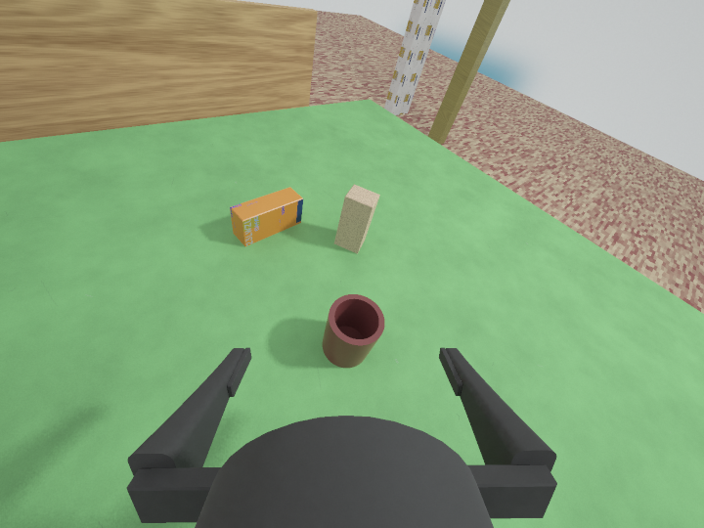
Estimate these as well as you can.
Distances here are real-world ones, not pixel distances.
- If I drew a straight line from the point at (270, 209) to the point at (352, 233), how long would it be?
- Roughly 3.6 in
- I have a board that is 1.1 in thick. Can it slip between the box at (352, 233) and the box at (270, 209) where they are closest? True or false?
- True
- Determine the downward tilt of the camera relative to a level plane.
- Roughly 48 deg
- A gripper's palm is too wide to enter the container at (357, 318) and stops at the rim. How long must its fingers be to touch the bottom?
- Roughly 1.7 in
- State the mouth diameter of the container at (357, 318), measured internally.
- Roughly 1.4 in
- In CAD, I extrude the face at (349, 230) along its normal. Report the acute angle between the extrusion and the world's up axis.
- Roughly 90 deg
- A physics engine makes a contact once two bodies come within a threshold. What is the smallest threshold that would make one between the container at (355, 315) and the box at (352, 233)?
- Roughly 3.7 in
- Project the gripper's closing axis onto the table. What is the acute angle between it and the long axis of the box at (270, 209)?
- Roughly 43 deg
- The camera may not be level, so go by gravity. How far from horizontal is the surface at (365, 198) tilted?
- Roughly 1 deg
